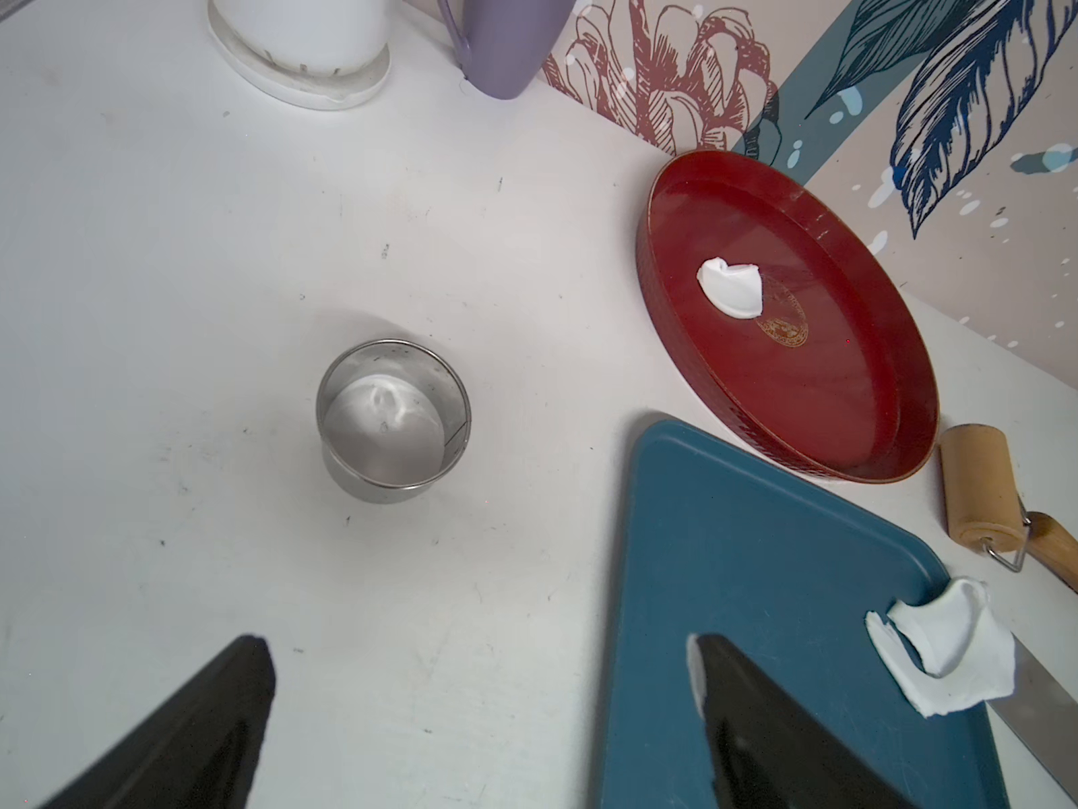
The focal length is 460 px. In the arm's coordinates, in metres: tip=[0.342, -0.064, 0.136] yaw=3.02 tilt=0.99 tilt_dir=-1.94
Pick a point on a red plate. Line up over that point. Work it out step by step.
Red plate: at (814, 377)
Spot straight below the gripper: (385, 648)
Error right in the image ≈ 0.339 m
Error up in the image ≈ 0.187 m
Image right, in the arm's axes = (cos(yaw), sin(yaw)) = (cos(3.02), sin(3.02)) = (-0.993, 0.121)
Image up, in the arm's axes = (-sin(yaw), cos(yaw)) = (-0.121, -0.993)
Move = error right × image right + error up × image up = 0.339 × (-0.993, 0.121) + 0.187 × (-0.121, -0.993) = (-0.359, -0.145) m
New position = tip + move = (0.342, -0.064) + (-0.359, -0.145) = (-0.017, -0.209) m
Distance to move = √((-0.359)² + (-0.145)²) = 0.387 m
Lined up already (within 0.02 m)? 0.387 ≥ 0.02, so no
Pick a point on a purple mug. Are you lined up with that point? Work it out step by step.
Purple mug: at (514, 29)
Spot straight below the gripper: (385, 648)
Error right in the image ≈ 0.045 m
Error up in the image ≈ 0.374 m
Image right, in the arm's axes = (cos(yaw), sin(yaw)) = (cos(3.02), sin(3.02)) = (-0.993, 0.121)
Image up, in the arm's axes = (-sin(yaw), cos(yaw)) = (-0.121, -0.993)
Move = error right × image right + error up × image up = 0.045 × (-0.993, 0.121) + 0.374 × (-0.121, -0.993) = (-0.090, -0.366) m
New position = tip + move = (0.342, -0.064) + (-0.090, -0.366) = (0.252, -0.430) m
Distance to move = √((-0.090)² + (-0.366)²) = 0.377 m
Lined up (within 0.02 m)? 0.377 ≥ 0.02, so no
